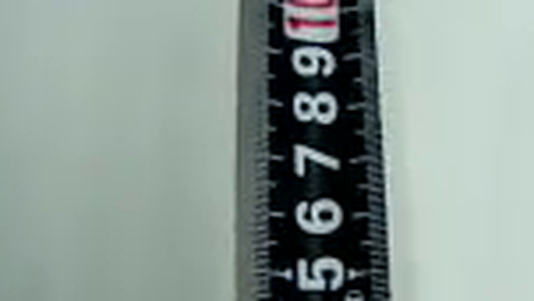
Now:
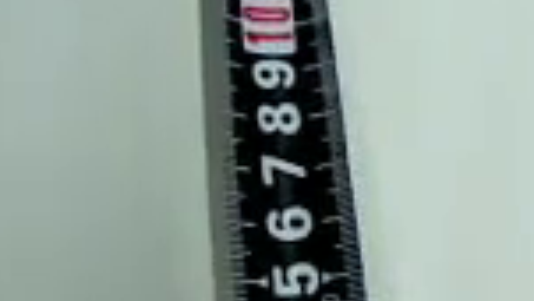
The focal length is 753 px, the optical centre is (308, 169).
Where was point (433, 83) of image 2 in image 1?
out of view
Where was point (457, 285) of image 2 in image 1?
[444, 50]
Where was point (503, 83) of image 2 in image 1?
out of view
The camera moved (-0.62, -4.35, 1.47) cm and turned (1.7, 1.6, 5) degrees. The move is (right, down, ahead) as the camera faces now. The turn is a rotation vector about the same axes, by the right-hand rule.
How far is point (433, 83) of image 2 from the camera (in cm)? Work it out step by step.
Match in image 1: out of view, so can't triangulate
Depth by eye ≈ 14.9 cm
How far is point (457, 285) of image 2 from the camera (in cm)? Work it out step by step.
Match in image 1: (444, 50)
Lens distortion: small
Corrected for the turn = (444, 50) rotated by (-1.7, -1.6, -5) degrees = (412, 63)
Parallax in y = 63 − 285 = -222 px
Pixels from centre = 63 − 169 = -106 px
Depth = (focal length × move down − pixels from centre × move ahead) ÷ parallax = (753 × (-4.35) − (-106) × 1.47) ÷ (-222) = (-3275.55 − (-155.82)) ÷ (-222) = -3119.73 ÷ (-222) = 14.1 cm
